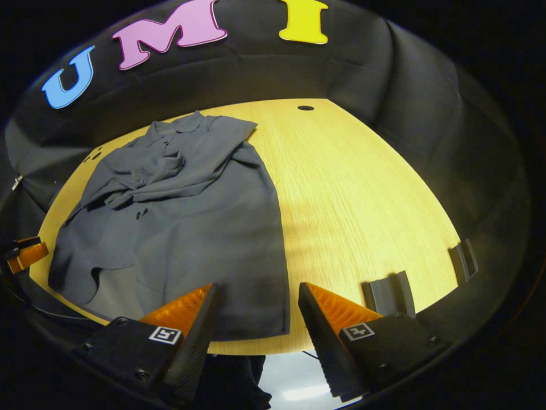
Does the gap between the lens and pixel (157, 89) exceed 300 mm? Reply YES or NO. YES
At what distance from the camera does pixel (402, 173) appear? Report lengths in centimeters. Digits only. 28.8
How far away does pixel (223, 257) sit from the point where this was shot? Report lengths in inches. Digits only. 7.8
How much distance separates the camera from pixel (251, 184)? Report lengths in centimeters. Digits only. 28.3
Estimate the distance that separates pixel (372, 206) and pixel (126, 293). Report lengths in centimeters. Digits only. 37.8
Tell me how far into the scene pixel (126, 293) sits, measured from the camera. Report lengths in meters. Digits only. 0.161
